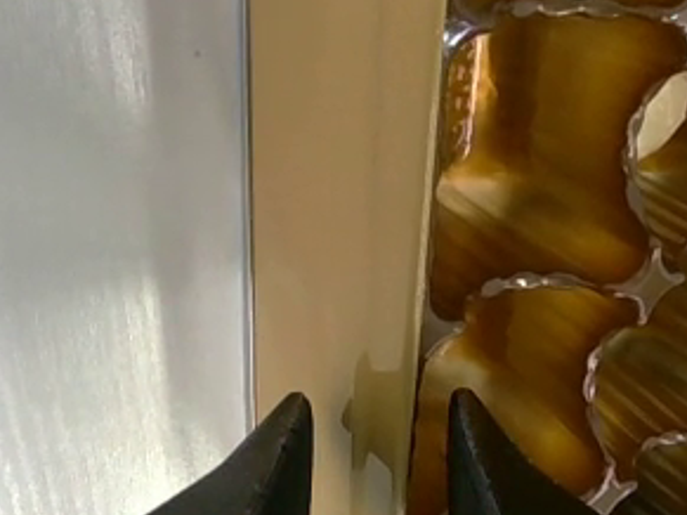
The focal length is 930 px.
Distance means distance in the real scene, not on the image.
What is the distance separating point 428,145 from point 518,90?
6.2cm

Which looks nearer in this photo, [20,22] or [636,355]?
[20,22]

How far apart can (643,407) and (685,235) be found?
40 mm

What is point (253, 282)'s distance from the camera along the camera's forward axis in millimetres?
170

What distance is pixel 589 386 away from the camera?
0.173 m

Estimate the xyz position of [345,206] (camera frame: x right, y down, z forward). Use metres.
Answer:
(0.000, -0.007, 0.128)

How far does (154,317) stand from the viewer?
16.7 centimetres

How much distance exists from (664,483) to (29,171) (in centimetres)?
14.3

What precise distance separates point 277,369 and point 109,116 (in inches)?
2.04

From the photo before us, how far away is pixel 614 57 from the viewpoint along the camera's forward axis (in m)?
0.155

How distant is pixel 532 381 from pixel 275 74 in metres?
0.075

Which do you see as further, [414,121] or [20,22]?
[20,22]

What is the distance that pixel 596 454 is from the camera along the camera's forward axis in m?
0.174

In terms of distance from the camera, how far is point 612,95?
0.157 metres

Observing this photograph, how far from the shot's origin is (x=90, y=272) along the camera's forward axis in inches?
6.21

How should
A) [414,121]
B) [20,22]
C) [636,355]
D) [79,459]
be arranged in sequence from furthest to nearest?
1. [636,355]
2. [79,459]
3. [20,22]
4. [414,121]

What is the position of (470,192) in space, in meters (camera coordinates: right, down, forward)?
(0.023, -0.012, 0.169)

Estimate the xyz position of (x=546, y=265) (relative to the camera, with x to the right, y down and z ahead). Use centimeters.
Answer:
(3.7, 0.2, 16.7)

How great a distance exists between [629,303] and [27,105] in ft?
0.352

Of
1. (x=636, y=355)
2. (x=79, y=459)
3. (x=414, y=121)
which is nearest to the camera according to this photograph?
(x=414, y=121)

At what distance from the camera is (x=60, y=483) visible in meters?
0.172

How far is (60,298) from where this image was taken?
157 mm

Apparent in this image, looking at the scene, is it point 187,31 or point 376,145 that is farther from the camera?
point 187,31
